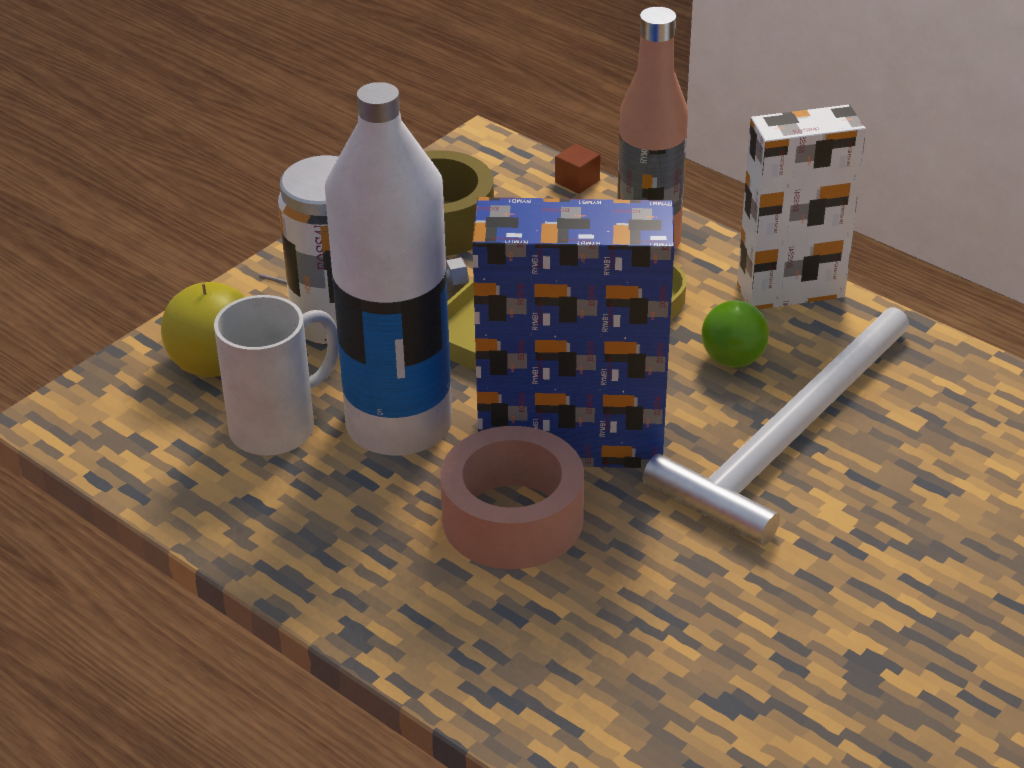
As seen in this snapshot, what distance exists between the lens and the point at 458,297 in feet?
5.46

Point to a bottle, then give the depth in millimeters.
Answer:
(654, 121), 1648 millimeters

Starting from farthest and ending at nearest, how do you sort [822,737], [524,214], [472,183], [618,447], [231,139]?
[231,139] → [472,183] → [618,447] → [524,214] → [822,737]

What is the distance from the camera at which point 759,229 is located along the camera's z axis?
1618 millimetres

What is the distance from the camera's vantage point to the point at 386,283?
1.42 meters

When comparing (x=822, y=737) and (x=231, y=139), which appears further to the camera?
(x=231, y=139)

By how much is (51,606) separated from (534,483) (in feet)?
4.54

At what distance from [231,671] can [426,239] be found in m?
1.32

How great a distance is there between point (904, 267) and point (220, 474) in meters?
2.01

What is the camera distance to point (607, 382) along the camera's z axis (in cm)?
146.2

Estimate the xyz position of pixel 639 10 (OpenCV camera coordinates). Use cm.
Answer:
(26.8, -78.5, 399.0)

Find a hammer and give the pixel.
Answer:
(771,440)

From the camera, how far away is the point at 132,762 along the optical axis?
2.47m

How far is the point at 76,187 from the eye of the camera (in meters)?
3.50

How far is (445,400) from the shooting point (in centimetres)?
153.0

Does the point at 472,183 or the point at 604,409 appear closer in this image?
the point at 604,409

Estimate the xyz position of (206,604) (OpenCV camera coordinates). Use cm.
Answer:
(-43.2, 31.2, 268.5)

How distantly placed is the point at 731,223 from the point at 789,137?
1834 mm

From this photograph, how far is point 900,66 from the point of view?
3.12m
